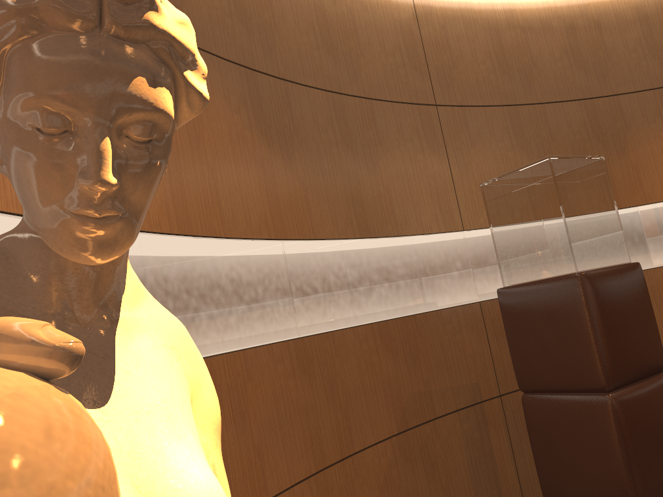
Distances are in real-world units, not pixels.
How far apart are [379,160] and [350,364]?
3.53 ft

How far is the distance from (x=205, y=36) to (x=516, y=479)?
2.64 m

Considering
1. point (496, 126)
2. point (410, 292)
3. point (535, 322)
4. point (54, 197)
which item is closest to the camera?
point (54, 197)

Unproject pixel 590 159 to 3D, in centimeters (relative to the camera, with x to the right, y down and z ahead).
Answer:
(116, -40, 257)

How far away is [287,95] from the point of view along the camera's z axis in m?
2.59

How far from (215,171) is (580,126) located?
8.56ft

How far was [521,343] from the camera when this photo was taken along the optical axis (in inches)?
101

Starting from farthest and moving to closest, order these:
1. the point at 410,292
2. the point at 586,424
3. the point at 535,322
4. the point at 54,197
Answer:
1. the point at 410,292
2. the point at 535,322
3. the point at 586,424
4. the point at 54,197

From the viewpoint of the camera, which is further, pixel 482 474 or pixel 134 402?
pixel 482 474

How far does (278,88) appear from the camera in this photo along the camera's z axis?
2553mm

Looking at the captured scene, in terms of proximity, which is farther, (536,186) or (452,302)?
(452,302)

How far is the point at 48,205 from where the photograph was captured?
0.45 meters

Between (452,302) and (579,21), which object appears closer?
(452,302)

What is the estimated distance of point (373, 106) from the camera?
9.92 feet

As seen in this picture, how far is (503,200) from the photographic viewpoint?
104 inches

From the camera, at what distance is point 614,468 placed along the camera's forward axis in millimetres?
2244

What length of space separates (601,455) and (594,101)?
238 centimetres

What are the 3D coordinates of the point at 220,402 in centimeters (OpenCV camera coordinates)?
(-36, 50, 186)

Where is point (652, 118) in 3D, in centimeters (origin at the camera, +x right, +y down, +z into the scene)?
(210, -85, 375)

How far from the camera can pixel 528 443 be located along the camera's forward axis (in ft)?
10.2

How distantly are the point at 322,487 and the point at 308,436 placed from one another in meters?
0.20

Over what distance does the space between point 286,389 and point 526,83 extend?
2.58 metres

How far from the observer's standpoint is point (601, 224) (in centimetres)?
251
